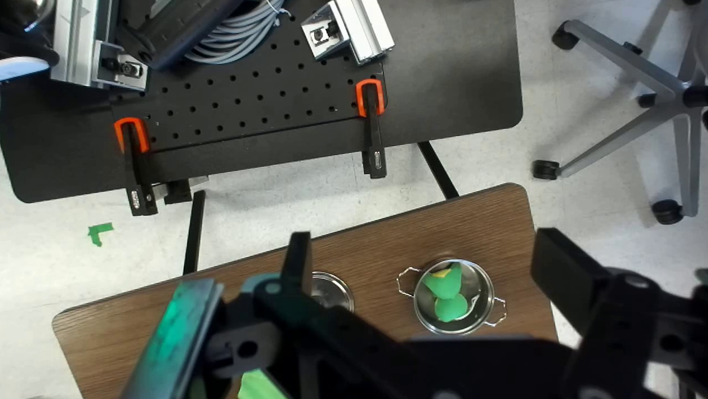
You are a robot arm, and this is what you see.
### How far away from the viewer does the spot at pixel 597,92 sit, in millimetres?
About 1158 millimetres.

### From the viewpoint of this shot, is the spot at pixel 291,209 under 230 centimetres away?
yes

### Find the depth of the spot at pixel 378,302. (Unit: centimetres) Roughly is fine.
It's about 51 centimetres away.

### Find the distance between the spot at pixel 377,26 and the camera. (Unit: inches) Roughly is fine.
The depth is 17 inches.

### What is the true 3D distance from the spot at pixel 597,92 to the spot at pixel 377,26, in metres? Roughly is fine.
Around 1.00 metres, point to point.

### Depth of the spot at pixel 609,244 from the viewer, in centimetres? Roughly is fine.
Somewhere near 123 centimetres.

